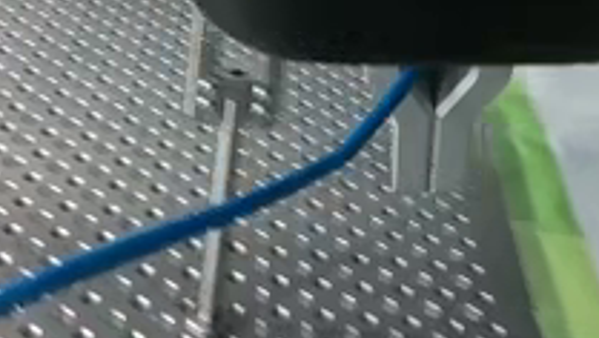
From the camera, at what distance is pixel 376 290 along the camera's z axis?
0.409 m

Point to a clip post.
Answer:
(216, 199)

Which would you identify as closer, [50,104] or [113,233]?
[113,233]

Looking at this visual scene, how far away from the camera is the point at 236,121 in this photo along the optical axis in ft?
1.034

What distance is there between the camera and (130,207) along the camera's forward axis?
43.2cm

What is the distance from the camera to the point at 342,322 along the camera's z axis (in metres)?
0.389

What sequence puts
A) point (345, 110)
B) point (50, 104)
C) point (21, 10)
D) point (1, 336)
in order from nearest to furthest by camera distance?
1. point (1, 336)
2. point (50, 104)
3. point (345, 110)
4. point (21, 10)

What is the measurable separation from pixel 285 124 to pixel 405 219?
102 millimetres

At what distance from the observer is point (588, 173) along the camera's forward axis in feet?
1.743

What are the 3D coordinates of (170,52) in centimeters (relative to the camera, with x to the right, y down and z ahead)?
(-8.3, -7.5, 56.4)

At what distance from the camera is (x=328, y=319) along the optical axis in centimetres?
39.3

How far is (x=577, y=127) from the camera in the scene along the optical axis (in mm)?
575

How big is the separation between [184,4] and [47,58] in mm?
126

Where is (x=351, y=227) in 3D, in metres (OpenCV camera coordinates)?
(0.026, 0.030, 0.445)

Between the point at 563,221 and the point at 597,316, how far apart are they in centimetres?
7.4

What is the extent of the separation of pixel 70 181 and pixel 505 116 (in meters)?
0.282

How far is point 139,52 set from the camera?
1.828 ft

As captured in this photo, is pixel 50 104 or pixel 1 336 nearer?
pixel 1 336
